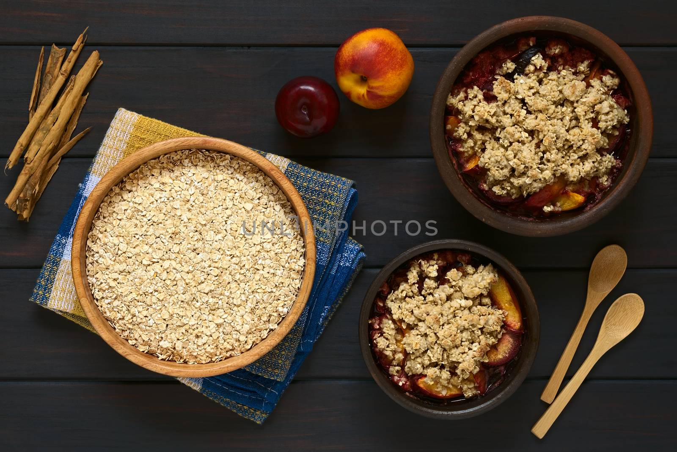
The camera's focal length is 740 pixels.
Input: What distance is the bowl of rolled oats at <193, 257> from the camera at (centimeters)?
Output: 61.3 cm.
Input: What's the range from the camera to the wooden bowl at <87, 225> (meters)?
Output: 0.610 m.
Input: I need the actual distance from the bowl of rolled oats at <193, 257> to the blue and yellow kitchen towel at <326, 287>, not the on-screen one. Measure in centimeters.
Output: 12.5 cm.
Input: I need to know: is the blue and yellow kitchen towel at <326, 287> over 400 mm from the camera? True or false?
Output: True.
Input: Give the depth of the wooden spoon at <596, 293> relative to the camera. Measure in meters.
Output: 0.685 m.
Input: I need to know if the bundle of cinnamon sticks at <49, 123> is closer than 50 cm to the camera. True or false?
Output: False.
